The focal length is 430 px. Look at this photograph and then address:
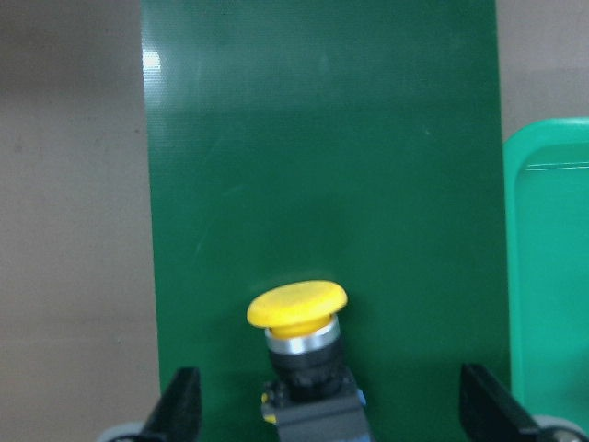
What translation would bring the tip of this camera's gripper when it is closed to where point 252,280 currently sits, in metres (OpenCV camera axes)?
(-0.030, -0.033, 0.016)

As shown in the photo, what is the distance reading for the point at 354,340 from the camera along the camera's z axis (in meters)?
0.177

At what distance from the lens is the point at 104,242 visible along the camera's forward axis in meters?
0.246

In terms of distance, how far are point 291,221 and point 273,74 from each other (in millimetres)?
60

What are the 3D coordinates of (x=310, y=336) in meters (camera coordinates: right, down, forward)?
(0.005, 0.041, 0.153)

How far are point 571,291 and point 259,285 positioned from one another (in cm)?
19.1

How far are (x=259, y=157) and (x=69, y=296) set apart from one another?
0.501 ft

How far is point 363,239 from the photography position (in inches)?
6.95

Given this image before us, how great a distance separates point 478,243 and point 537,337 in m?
0.115

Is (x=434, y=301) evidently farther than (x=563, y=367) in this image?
No

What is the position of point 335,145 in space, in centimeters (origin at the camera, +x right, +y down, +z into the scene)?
(1.6, -3.1, 17.5)

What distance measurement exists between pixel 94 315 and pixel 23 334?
43 mm

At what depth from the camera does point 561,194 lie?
24.7 centimetres

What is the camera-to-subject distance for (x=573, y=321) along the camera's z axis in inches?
9.82

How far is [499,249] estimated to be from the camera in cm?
17.6

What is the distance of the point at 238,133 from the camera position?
174 mm

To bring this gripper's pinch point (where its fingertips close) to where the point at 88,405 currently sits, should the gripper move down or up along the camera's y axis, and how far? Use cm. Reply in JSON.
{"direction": "down", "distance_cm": 5.0}

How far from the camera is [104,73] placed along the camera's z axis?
24.2cm

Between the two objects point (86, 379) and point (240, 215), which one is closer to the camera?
point (240, 215)

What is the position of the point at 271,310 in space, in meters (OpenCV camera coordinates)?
(-0.009, 0.032, 0.153)

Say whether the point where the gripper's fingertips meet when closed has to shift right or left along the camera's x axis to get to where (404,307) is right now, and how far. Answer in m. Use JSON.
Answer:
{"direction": "right", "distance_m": 0.033}

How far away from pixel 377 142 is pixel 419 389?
104mm

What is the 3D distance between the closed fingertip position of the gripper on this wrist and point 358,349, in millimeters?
23

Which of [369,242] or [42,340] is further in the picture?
[42,340]

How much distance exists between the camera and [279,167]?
0.575ft
